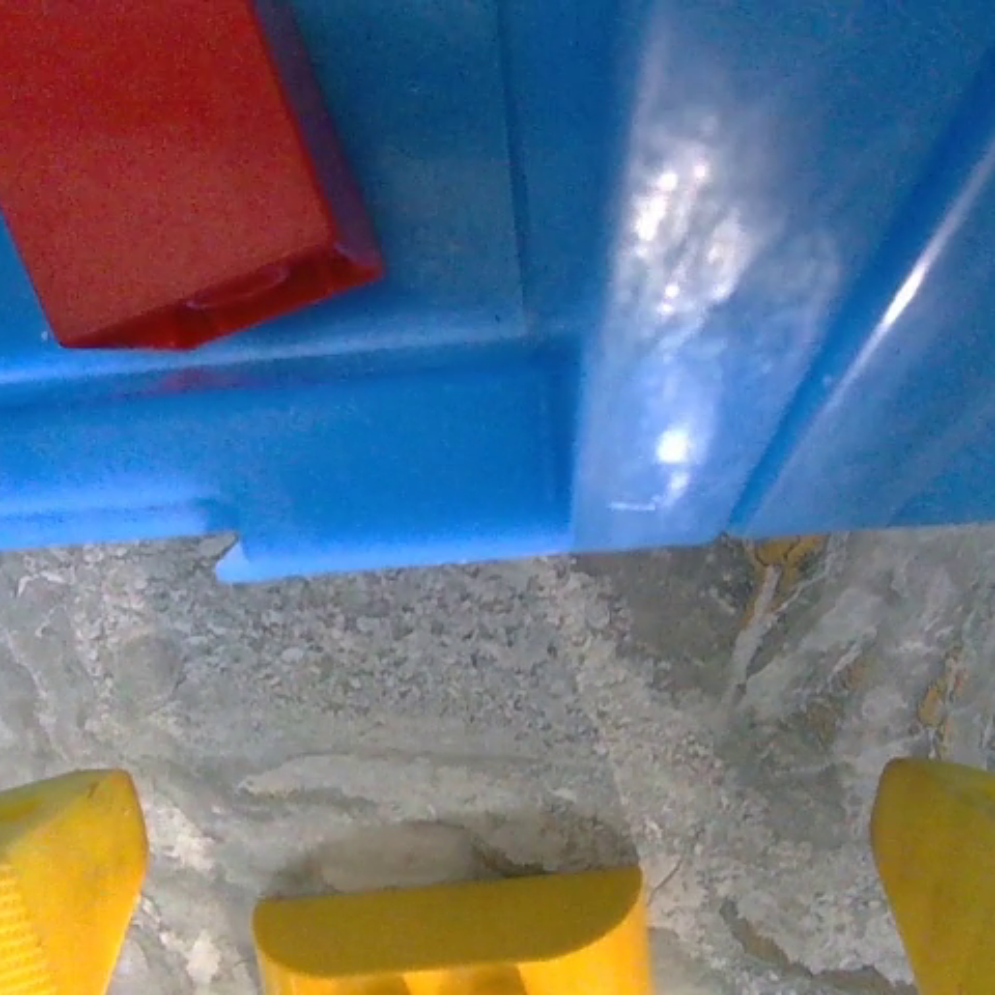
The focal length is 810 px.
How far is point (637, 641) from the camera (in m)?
0.124
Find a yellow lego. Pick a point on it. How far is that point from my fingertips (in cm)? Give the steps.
Where the fingertips would meet: pixel (509, 805), depth ≈ 9.3 cm
Yellow lego: pixel (560, 933), depth ≈ 11.8 cm
Ahead = object depth - fingertip depth = 11.8 - 9.3 = 2.5 cm
Right of the fingertips ≈ 0.8 cm
Down from the fingertips ≈ 2.8 cm
Total distance = sqrt(ahead^2 + right^2 + down^2) = sqrt(2.5^2 + 0.8^2 + 2.8^2) = 3.8 cm
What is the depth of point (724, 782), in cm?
12.8
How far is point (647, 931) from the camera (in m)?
0.131
